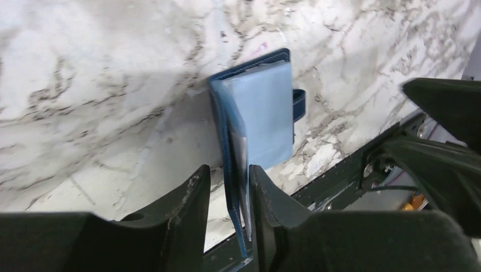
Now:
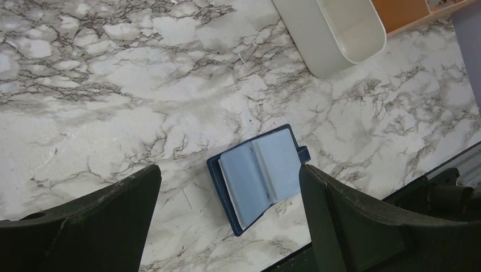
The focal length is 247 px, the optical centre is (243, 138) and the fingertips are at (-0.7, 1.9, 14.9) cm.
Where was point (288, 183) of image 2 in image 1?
[268, 153]
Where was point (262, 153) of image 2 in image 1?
[237, 107]
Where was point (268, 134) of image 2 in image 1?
[253, 70]
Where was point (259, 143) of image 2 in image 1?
[235, 87]
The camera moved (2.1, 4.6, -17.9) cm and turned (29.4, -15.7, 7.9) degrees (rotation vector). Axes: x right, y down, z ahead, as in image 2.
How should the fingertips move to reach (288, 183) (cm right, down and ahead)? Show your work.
Same point in image 1: (268, 153)
Lens distortion: small
Without the rotation = (268, 153) rotated by (-29.4, 15.7, -7.9) degrees = (367, 295)
Disparity in y = 295 - 183 = 112 px
Pixels from centre = 295 - 138 = 157 px
Depth = (focal length * move down - pixels from centre * move ahead) / disparity = (247 * 4.6 - 157 * (-17.9)) / 112 = (1136.2 - (-2810.3)) / 112 = 3946.5 / 112 = 35.2 cm
Right of the camera = (x - centre x) * depth / focal length = (288 - 243) * 35.2 / 247 = 6.4 cm
Down from the camera = (y - centre y) * depth / focal length = (183 - 138) * 35.2 / 247 = 6.4 cm
Offset = (right, down, depth) - fingertips = (6.4, 6.4, 35.2) - (-0.7, 1.9, 14.9) = (7.1, 4.5, 20.3) cm
Between the fingers? no
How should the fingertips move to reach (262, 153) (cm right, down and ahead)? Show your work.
Same point in image 1: (237, 107)
Lens distortion: small
Without the rotation = (237, 107) rotated by (-29.4, 15.7, -7.9) degrees = (314, 237)
Disparity in y = 237 - 153 = 84 px
Pixels from centre = 237 - 138 = 99 px
Depth = (focal length * move down - pixels from centre * move ahead) / disparity = (247 * 4.6 - 99 * (-17.9)) / 84 = (1136.2 - (-1772.1)) / 84 = 2908.3 / 84 = 34.6 cm
Right of the camera = (x - centre x) * depth / focal length = (262 - 243) * 34.6 / 247 = 2.7 cm
Down from the camera = (y - centre y) * depth / focal length = (153 - 138) * 34.6 / 247 = 2.1 cm
Offset = (right, down, depth) - fingertips = (2.7, 2.1, 34.6) - (-0.7, 1.9, 14.9) = (3.4, 0.2, 19.7) cm
Between the fingers? no
